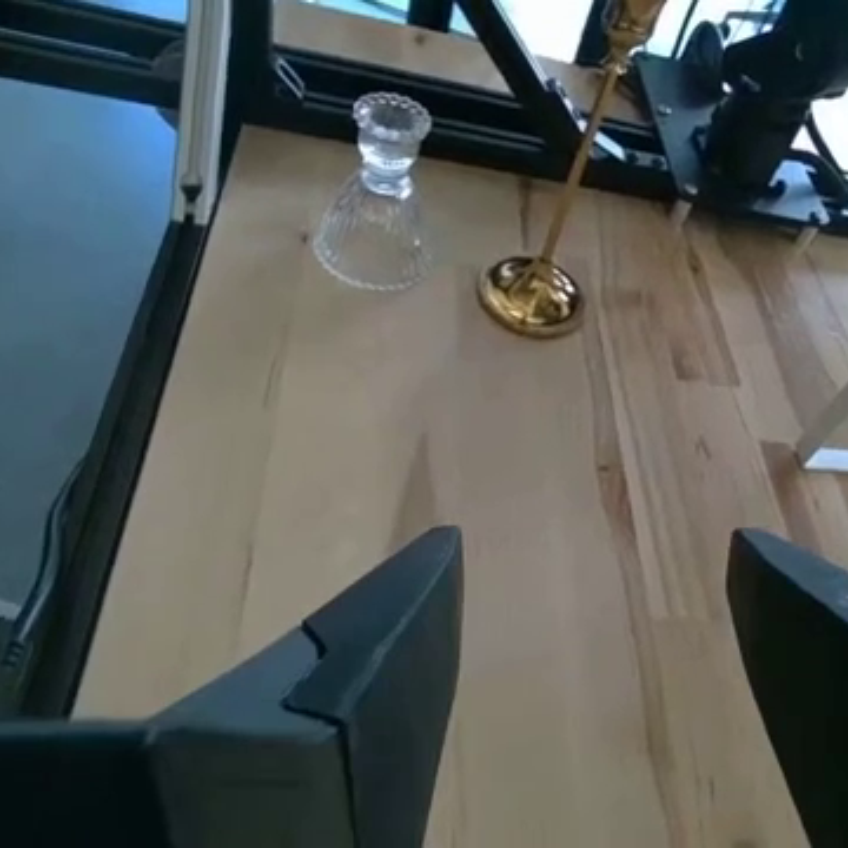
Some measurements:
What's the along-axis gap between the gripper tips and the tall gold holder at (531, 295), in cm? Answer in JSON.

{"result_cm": 35.2}

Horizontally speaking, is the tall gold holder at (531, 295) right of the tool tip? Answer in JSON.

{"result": false}

